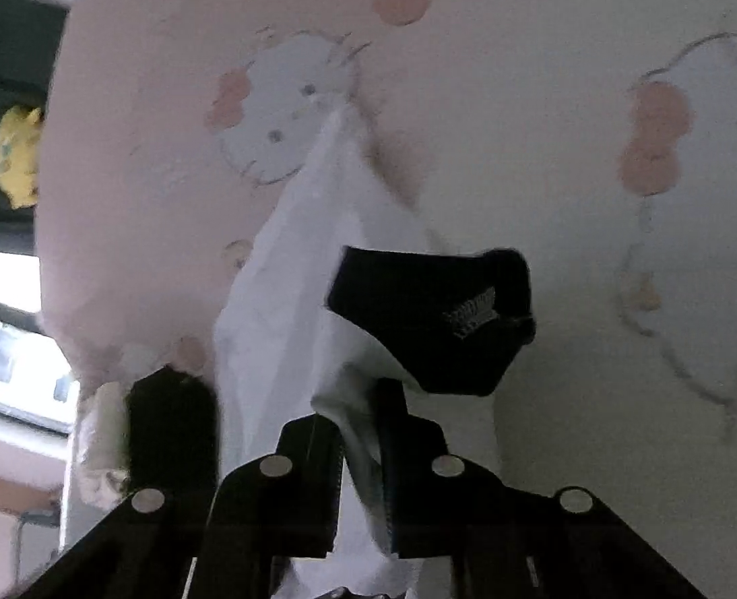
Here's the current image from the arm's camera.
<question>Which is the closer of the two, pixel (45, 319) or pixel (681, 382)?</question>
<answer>pixel (681, 382)</answer>
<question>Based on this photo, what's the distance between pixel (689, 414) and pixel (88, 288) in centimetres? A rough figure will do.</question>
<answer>75</answer>
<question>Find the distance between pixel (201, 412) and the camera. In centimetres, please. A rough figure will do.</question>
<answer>53</answer>
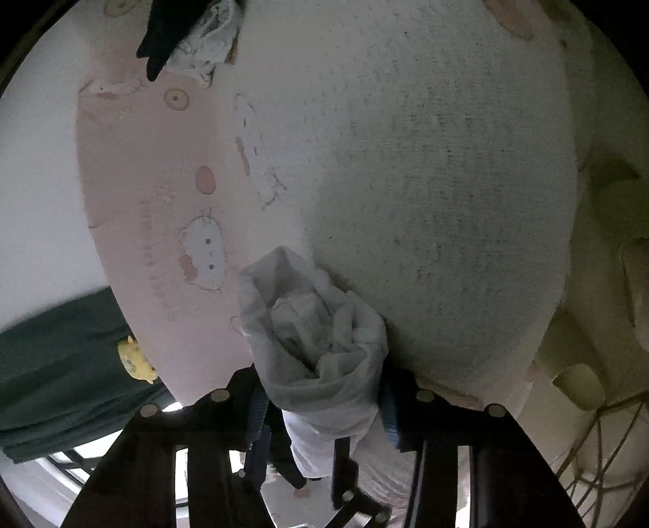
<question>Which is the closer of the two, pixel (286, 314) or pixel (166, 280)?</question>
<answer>pixel (286, 314)</answer>
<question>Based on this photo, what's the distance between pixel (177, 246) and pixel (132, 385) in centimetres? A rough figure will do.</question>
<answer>74</answer>
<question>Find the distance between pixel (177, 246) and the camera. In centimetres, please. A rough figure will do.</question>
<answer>54</answer>
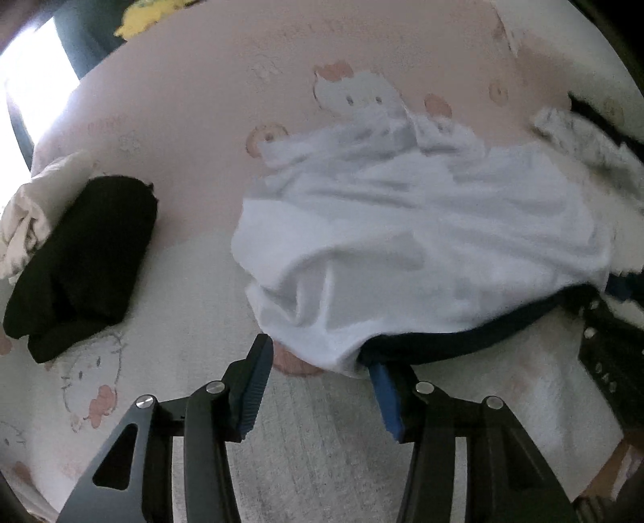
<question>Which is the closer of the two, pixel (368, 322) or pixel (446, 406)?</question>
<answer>pixel (446, 406)</answer>
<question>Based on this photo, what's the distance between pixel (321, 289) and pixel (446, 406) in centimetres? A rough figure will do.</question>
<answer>6</answer>
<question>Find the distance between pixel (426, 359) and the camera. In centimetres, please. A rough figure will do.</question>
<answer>8</answer>
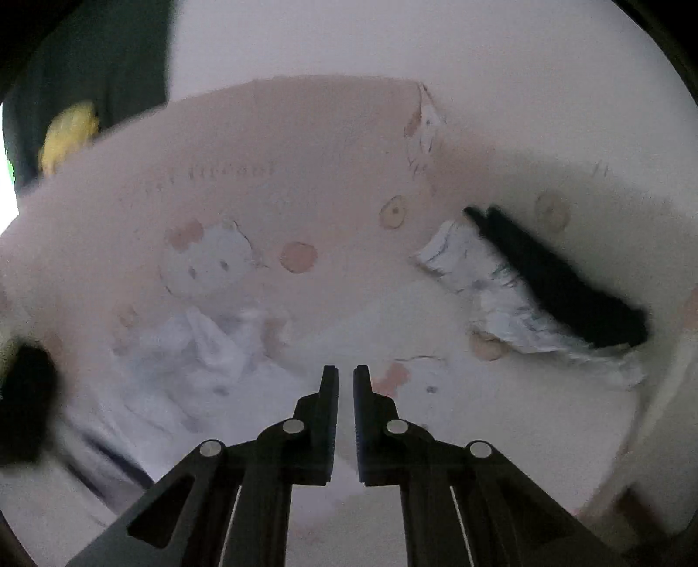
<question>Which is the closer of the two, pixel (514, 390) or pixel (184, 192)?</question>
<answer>pixel (514, 390)</answer>
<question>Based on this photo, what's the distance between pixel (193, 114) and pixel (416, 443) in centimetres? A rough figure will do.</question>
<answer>56</answer>
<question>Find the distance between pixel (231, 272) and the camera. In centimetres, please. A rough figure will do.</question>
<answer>42</answer>
